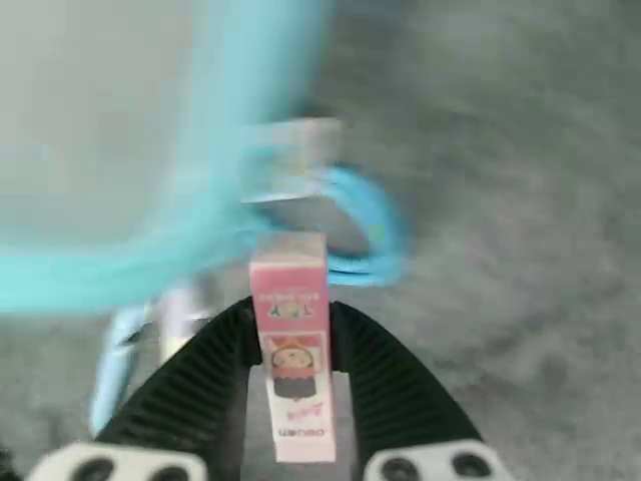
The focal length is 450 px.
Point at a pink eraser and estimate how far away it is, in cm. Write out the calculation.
Pixel: (289, 370)
Edges: (261, 352), (330, 346)
Apparent span = sqrt((330 - 261)**2 + (352 - 346)**2) = 69 px
Real span ~ 1.9 cm
Distance = focal length * real span / apparent span = 450 * 1.9 / 69 = 12.4 cm
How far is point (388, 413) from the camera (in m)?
0.089
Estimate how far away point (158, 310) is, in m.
0.208
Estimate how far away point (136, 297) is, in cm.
20.1
